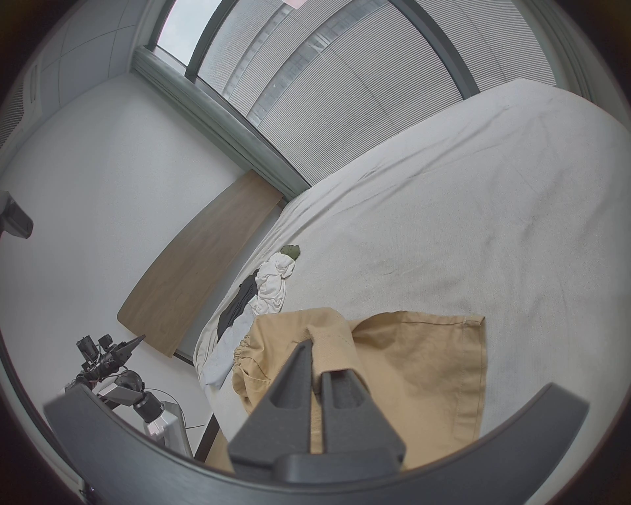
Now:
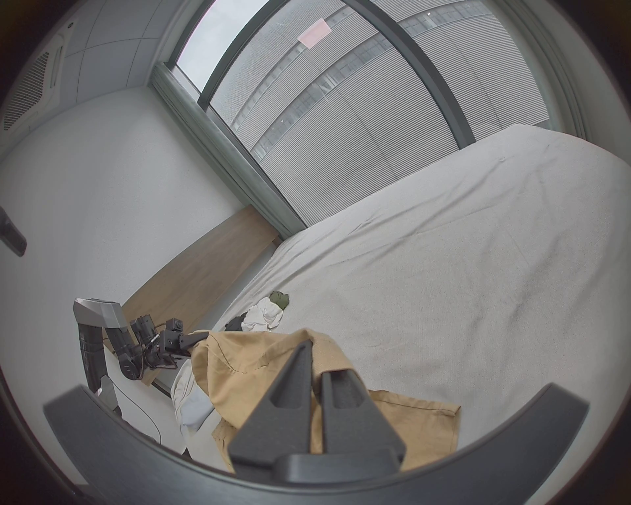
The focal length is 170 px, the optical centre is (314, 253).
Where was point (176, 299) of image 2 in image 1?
[189, 269]
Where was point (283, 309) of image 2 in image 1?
[295, 259]
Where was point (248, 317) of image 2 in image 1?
[261, 271]
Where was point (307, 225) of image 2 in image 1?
[311, 184]
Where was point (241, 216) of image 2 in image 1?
[243, 181]
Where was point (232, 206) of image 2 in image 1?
[233, 173]
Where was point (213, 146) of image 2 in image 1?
[206, 116]
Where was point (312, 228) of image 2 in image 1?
[316, 185]
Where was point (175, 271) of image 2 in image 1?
[185, 242]
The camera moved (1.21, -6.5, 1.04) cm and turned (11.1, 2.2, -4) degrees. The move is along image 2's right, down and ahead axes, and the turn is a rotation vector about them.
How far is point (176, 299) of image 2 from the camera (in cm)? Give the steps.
Same point in image 1: (189, 269)
Lens distortion: too large to triangulate
Estimated depth ≈ 82.7 cm
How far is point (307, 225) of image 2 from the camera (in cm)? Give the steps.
Same point in image 1: (311, 184)
Lens distortion: small
Without the rotation = (311, 184) rotated by (-11.1, -2.2, 4) degrees = (308, 220)
Shift in y = 220 - 225 = -5 px, too small to triangulate
Estimated depth ≈ 155.6 cm
